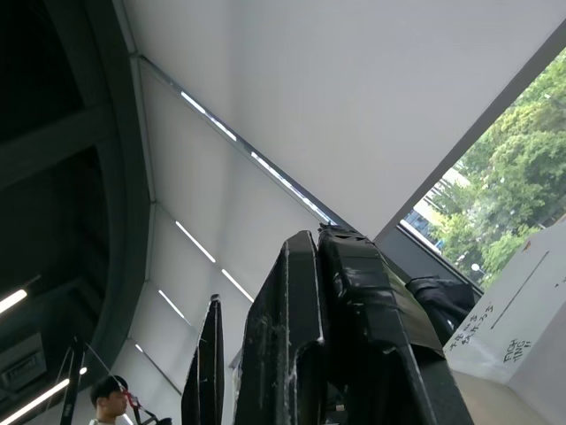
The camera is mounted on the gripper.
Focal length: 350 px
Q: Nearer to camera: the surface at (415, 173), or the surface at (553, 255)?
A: the surface at (553, 255)
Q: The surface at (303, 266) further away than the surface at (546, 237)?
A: no
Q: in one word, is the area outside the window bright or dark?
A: bright
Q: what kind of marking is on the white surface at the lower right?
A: dark handwritten-looking writing
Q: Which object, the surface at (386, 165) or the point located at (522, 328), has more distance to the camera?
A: the surface at (386, 165)
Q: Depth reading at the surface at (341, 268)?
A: 2.8 inches
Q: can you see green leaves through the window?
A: yes, there are green leaves outside the window.
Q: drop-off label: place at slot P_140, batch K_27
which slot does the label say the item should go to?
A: it should go to slot P_140.
